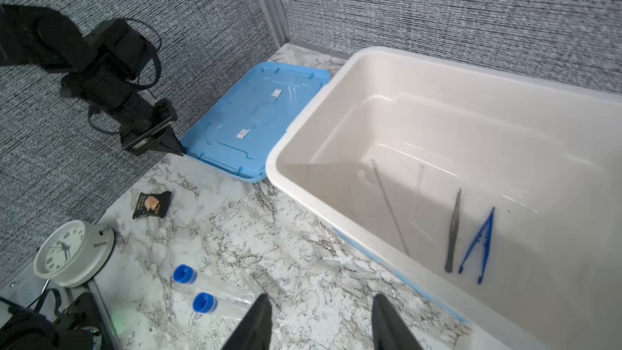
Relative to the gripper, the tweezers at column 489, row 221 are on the right.
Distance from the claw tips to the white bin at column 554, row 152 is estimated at 33 cm.
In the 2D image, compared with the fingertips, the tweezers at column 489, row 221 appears higher.
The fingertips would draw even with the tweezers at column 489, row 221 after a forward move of 21 cm.
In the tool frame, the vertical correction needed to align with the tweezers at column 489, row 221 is 12 cm down.
